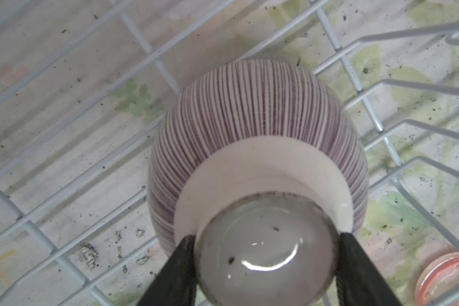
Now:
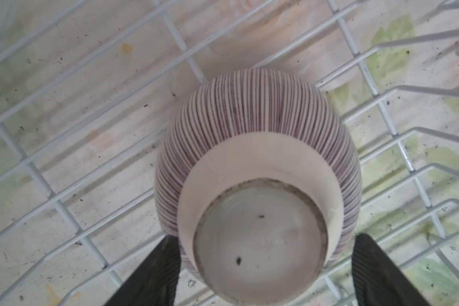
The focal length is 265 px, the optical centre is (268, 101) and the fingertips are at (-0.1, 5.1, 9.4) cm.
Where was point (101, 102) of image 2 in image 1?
[9, 29]
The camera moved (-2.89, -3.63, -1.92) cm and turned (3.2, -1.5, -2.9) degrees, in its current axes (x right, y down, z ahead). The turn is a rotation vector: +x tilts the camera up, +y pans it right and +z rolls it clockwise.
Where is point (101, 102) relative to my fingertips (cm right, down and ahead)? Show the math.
In image 1: (9, 29)
Lens distortion: small
Without the rotation = (9, 29) rotated by (-3.2, 1.5, 2.9) degrees = (29, 34)
Parallax in x = 29 - 101 = -72 px
Pixels from centre = 29 - 268 = -239 px
Depth = (focal length · move right - pixels from centre · move ahead) / parallax = (265 · (-2.89) - (-239) · (-1.92)) / (-72) = (-765.85 - 458.88) / (-72) = -1224.73 / (-72) = 17.0 cm
Right of the camera = (x - centre x) · depth / focal length = (101 - 268) · 17.0 / 265 = -10.7 cm
Down from the camera = (y - centre y) · depth / focal length = (102 - 101) · 17.0 / 265 = 0.1 cm
From the fingertips = (right, down, depth) - fingertips = (-10.7, 0.1, 17.0) - (-0.1, 5.1, 9.4) = (-10.6, -5.0, 7.6) cm
Between the fingers? no
